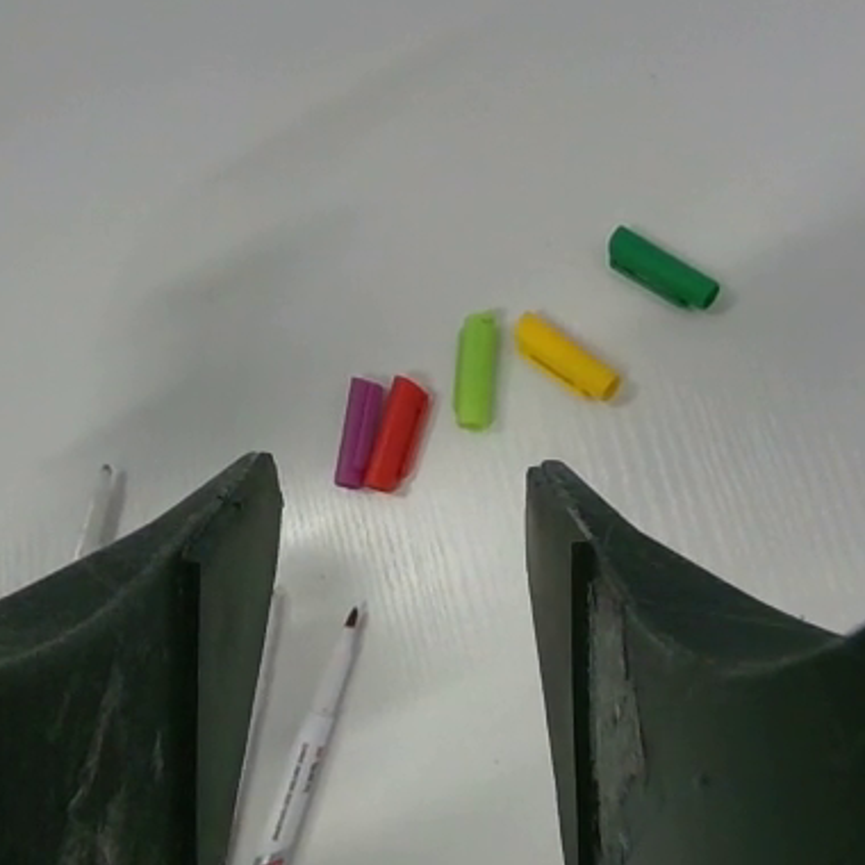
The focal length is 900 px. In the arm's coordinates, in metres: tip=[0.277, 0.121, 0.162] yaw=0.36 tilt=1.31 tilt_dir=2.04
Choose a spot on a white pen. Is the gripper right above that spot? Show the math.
White pen: pixel (274, 857)
Going straight down, the gripper lands at: (612, 606)
Offset right in the image ≈ -0.111 m
Offset up in the image ≈ -0.074 m
Image right, in the arm's axes = (cos(yaw), sin(yaw)) = (cos(0.36), sin(0.36)) = (0.936, 0.352)
Image up, in the arm's axes = (-sin(yaw), cos(yaw)) = (-0.352, 0.936)
Move = offset right · image right + offset up · image up = -0.111 · (0.936, 0.352) + (-0.074) · (-0.352, 0.936) = (-0.078, -0.108) m
Goal = tip + move = (0.277, 0.121) + (-0.078, -0.108) = (0.199, 0.013) m
Length of the move = √((-0.078)² + (-0.108)²) = 0.133 m
Lined up (within 0.02 m)? 0.133 ≥ 0.02, so no
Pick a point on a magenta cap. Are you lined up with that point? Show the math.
Magenta cap: pixel (365, 394)
Going straight down, the gripper lands at: (612, 606)
Offset right in the image ≈ -0.084 m
Offset up in the image ≈ 0.079 m
Image right, in the arm's axes = (cos(yaw), sin(yaw)) = (cos(0.36), sin(0.36)) = (0.936, 0.352)
Image up, in the arm's axes = (-sin(yaw), cos(yaw)) = (-0.352, 0.936)
Move = offset right · image right + offset up · image up = -0.084 · (0.936, 0.352) + 0.079 · (-0.352, 0.936) = (-0.106, 0.044) m
Goal = tip + move = (0.277, 0.121) + (-0.106, 0.044) = (0.171, 0.165) m
Length of the move = √((-0.106)² + 0.044²) = 0.115 m
Lined up (within 0.02 m)? 0.115 ≥ 0.02, so no
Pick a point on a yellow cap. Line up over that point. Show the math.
Yellow cap: pixel (542, 342)
Going straight down, the gripper lands at: (612, 606)
Offset right in the image ≈ -0.017 m
Offset up in the image ≈ 0.090 m
Image right, in the arm's axes = (cos(yaw), sin(yaw)) = (cos(0.36), sin(0.36)) = (0.936, 0.352)
Image up, in the arm's axes = (-sin(yaw), cos(yaw)) = (-0.352, 0.936)
Move = offset right · image right + offset up · image up = -0.017 · (0.936, 0.352) + 0.090 · (-0.352, 0.936) = (-0.048, 0.078) m
Goal = tip + move = (0.277, 0.121) + (-0.048, 0.078) = (0.229, 0.199) m
Length of the move = √((-0.048)² + 0.078²) = 0.092 m
Lined up already (within 0.02 m)? 0.092 ≥ 0.02, so no
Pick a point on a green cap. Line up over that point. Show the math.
Green cap: pixel (649, 265)
Going straight down, the gripper lands at: (612, 606)
Offset right in the image ≈ 0.022 m
Offset up in the image ≈ 0.112 m
Image right, in the arm's axes = (cos(yaw), sin(yaw)) = (cos(0.36), sin(0.36)) = (0.936, 0.352)
Image up, in the arm's axes = (-sin(yaw), cos(yaw)) = (-0.352, 0.936)
Move = offset right · image right + offset up · image up = 0.022 · (0.936, 0.352) + 0.112 · (-0.352, 0.936) = (-0.019, 0.113) m
Goal = tip + move = (0.277, 0.121) + (-0.019, 0.113) = (0.258, 0.234) m
Length of the move = √((-0.019)² + 0.113²) = 0.115 m
Lined up already (within 0.02 m)? 0.115 ≥ 0.02, so no
